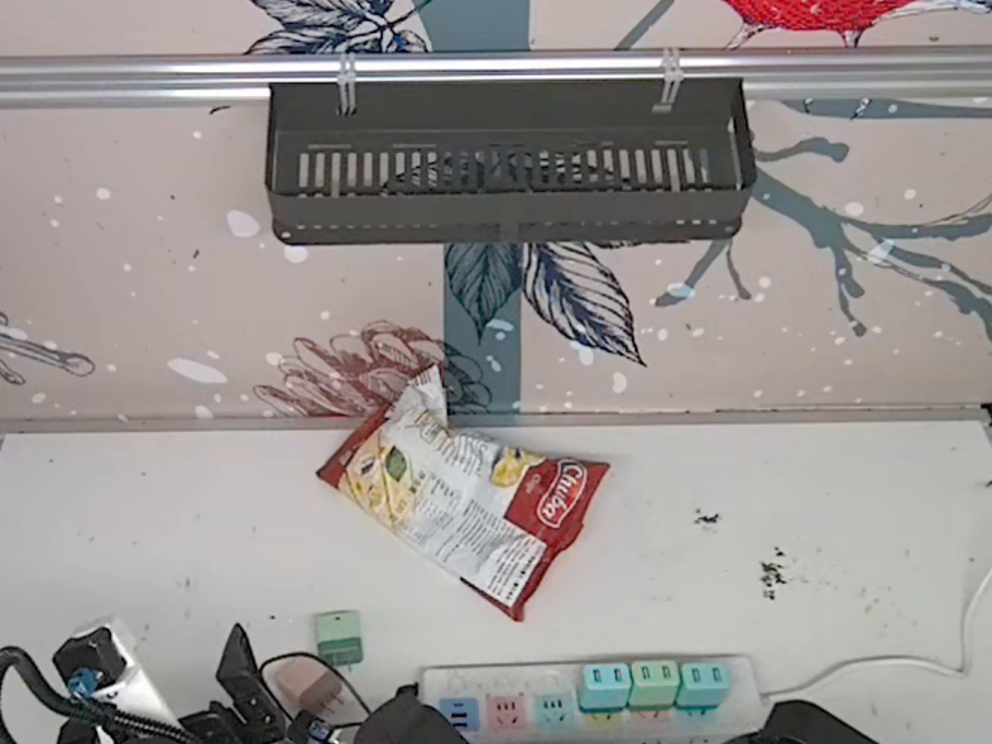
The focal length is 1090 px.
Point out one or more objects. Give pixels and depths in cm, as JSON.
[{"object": "black hanging wire basket", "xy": [650, 156], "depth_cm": 95.4}, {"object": "red white chips bag", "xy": [503, 519], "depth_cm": 108.5}]
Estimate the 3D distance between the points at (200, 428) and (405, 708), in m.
0.604
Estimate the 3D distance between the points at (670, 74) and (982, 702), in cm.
63.2
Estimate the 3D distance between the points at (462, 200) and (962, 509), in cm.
61.9
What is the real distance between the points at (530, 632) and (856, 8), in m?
0.623
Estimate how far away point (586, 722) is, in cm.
95.3
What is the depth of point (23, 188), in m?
1.053
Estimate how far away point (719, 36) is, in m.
0.951
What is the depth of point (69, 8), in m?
0.923
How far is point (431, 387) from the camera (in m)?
1.161
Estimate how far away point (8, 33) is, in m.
0.934
